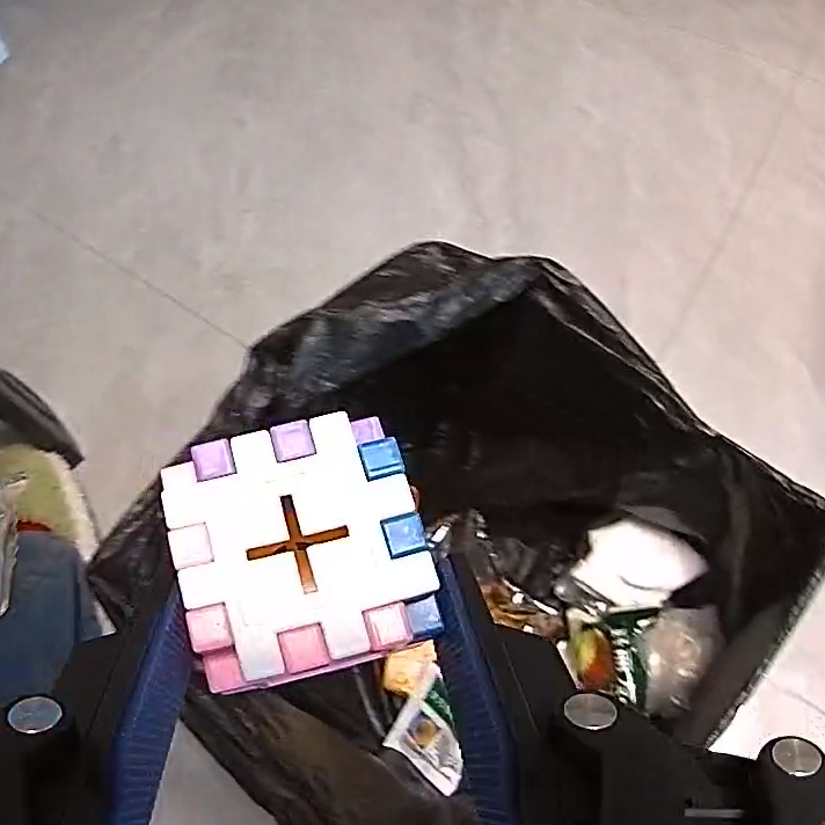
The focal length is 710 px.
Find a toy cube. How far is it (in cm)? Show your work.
Location: (304, 564)
Edge pixels: (177, 579), (419, 520)
Span in the image = √((419 - 177)² + (579 - 520)²) = 249 px
Physical span ≈ 3.8 cm
Distance = focal length × physical span / span in the image = 710 × 3.8 / 249 = 10.8 cm
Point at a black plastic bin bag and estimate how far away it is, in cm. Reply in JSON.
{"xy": [530, 413], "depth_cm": 46.1}
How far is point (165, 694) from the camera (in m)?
0.092
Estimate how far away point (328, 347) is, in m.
0.407
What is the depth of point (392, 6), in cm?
97.4
